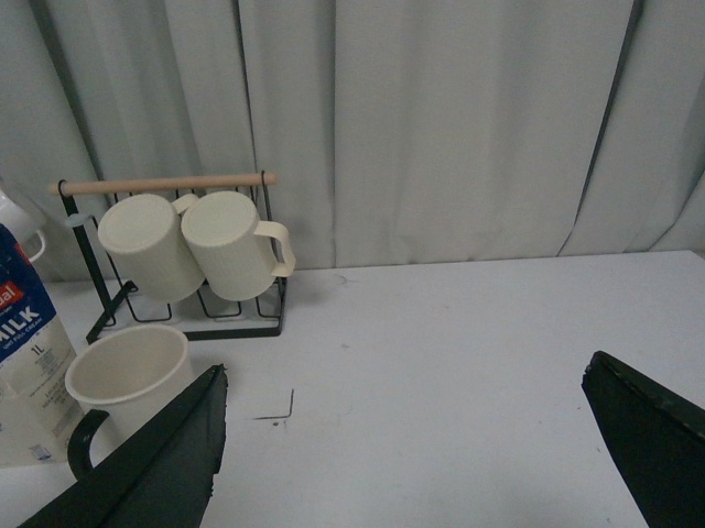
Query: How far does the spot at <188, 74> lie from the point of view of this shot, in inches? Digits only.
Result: 18.5
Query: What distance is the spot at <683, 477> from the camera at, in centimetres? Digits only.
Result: 7.3
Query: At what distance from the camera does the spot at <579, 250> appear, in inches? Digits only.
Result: 26.5
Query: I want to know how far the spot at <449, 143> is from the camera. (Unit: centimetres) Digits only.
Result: 54.8
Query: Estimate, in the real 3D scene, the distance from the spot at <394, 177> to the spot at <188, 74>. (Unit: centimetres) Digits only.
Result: 26.7
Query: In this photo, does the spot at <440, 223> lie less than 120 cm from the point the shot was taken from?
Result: Yes
